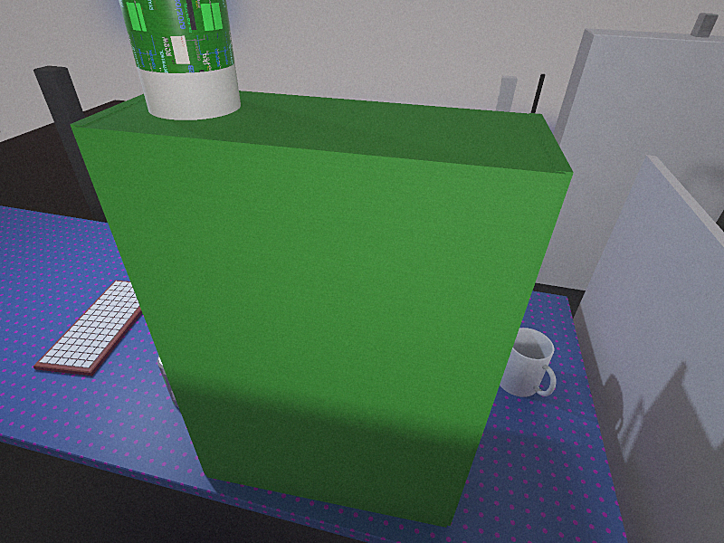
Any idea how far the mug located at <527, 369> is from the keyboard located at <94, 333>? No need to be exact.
roughly 95 centimetres
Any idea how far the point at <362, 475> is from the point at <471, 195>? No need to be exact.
roughly 47 centimetres
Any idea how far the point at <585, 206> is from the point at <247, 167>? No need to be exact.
roughly 239 centimetres
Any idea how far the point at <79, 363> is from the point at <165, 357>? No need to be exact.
roughly 50 centimetres
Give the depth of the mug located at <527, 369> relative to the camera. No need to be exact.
roughly 83 centimetres
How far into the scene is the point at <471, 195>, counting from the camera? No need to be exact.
roughly 33 centimetres
